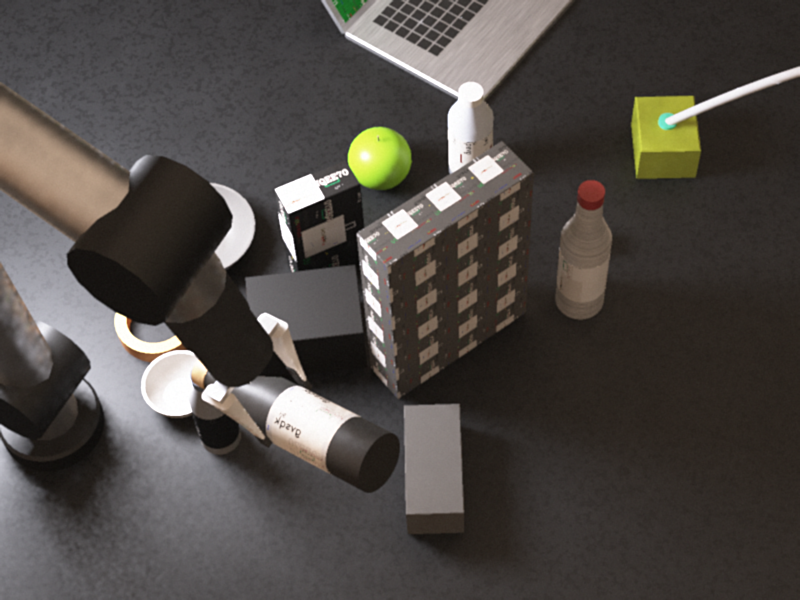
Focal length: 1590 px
**Okay, the bottle near (316, 430) versus the box near (313, 317): which one's closer to the camera?**
bottle

**Give the depth of the point at (453, 159) relative to the camera. Measure in m. Leave out the unit.**
2.06

**From this vantage point, how far off is the point at (182, 503) (m)? Leave out the unit.**
1.87

**Please report the distance between the lens and the point at (158, 50). Measure in m. Leave out the unit.**
2.23

